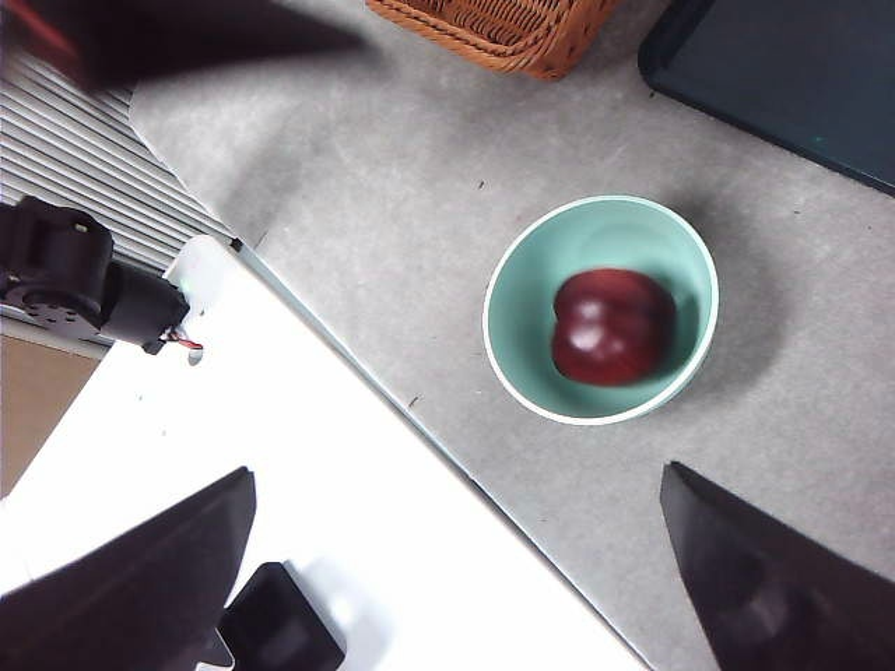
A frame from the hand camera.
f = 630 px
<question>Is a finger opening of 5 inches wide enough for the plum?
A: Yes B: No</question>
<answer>A</answer>
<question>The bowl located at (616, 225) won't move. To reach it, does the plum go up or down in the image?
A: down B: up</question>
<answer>B</answer>
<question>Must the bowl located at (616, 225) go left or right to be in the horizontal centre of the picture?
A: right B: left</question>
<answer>B</answer>
